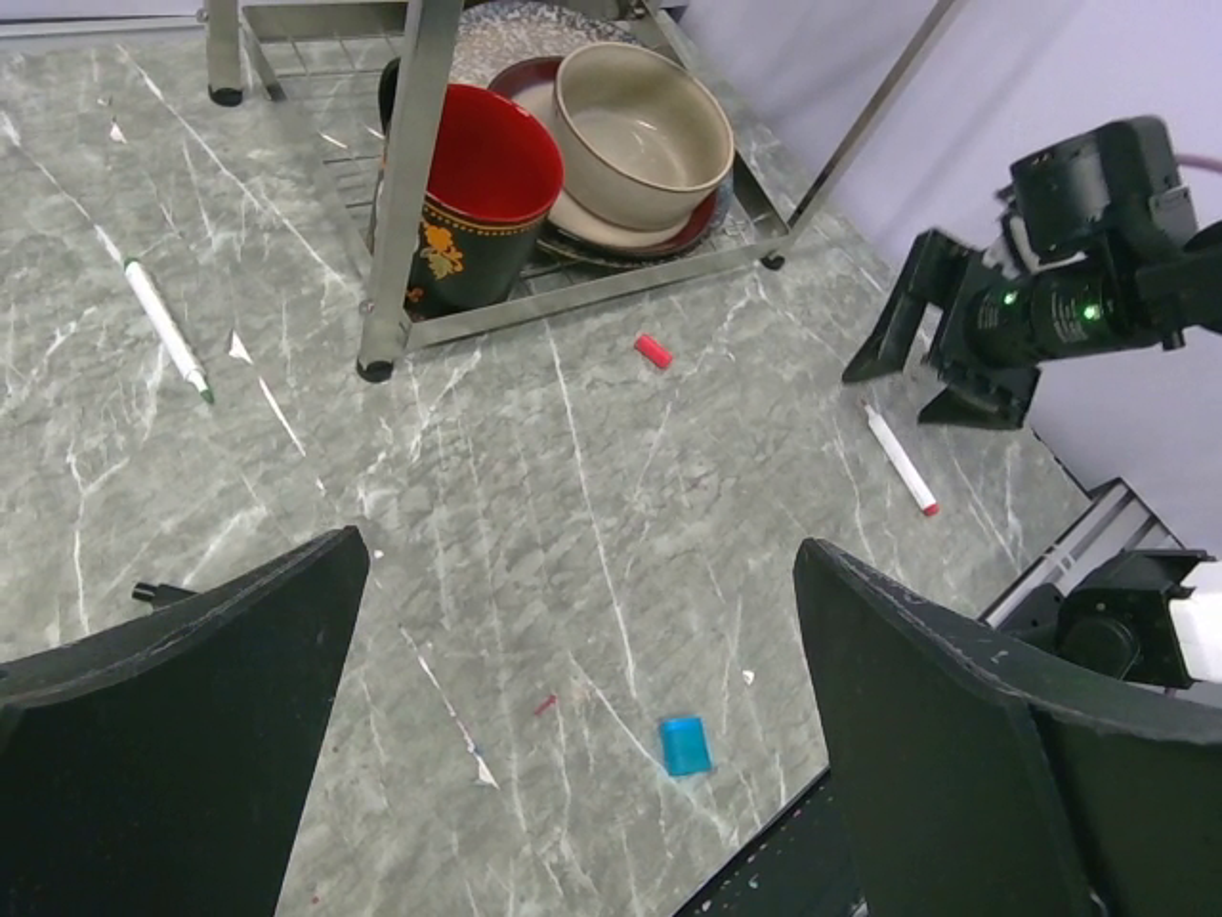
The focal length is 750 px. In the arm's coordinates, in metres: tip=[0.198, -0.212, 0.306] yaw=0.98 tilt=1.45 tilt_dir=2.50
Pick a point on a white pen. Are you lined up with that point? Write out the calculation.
White pen: at (142, 285)
Spot straight below the gripper: (394, 782)
Gap right in the image: about -0.199 m
Gap up in the image: about 0.270 m
Image right, in the arm's axes = (cos(yaw), sin(yaw)) = (cos(0.98), sin(0.98)) = (0.557, 0.830)
Image up, in the arm's axes = (-sin(yaw), cos(yaw)) = (-0.830, 0.557)
Move = gap right * image right + gap up * image up = -0.199 * (0.557, 0.830) + 0.270 * (-0.830, 0.557) = (-0.335, -0.015) m
New position = tip + move = (0.198, -0.212) + (-0.335, -0.015) = (-0.137, -0.227) m
Length of the move = sqrt((-0.335)^2 + (-0.015)^2) = 0.335 m
Lined up (within 0.02 m)? 0.335 >= 0.02, so no
